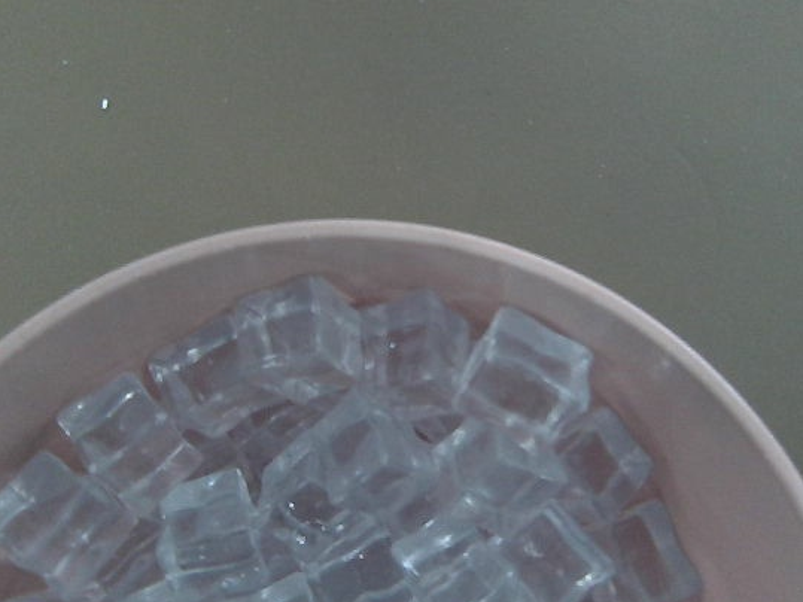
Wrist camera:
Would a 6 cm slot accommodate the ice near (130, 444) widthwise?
Yes
